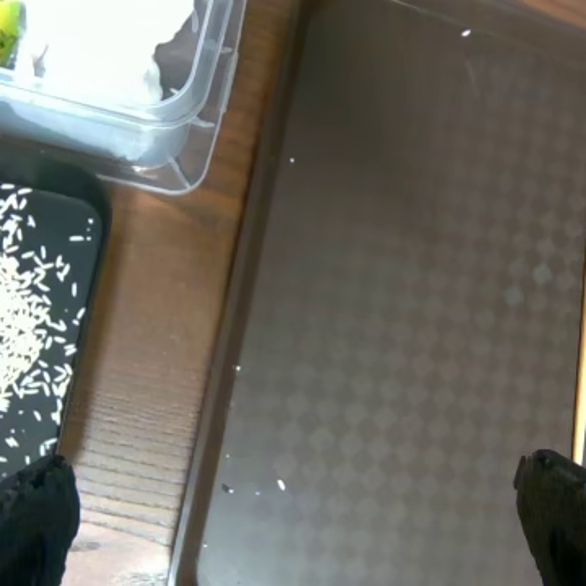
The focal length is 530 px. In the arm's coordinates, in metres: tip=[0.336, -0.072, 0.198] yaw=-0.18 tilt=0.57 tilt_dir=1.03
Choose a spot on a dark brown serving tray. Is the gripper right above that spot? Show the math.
Dark brown serving tray: pixel (393, 381)
Going straight down, the gripper lands at: (210, 381)
Gap right in the image ≈ 0.107 m
Gap up in the image ≈ -0.001 m
Image right, in the arm's axes = (cos(yaw), sin(yaw)) = (cos(-0.18), sin(-0.18)) = (0.984, -0.179)
Image up, in the arm's axes = (-sin(yaw), cos(yaw)) = (0.179, 0.984)
Move = gap right · image right + gap up · image up = 0.107 · (0.984, -0.179) + (-0.001) · (0.179, 0.984) = (0.105, -0.020) m
Goal = tip + move = (0.336, -0.072) + (0.105, -0.020) = (0.441, -0.092) m
Distance to move = √(0.105² + (-0.020)²) = 0.107 m
Lined up (within 0.02 m)? 0.107 ≥ 0.02, so no
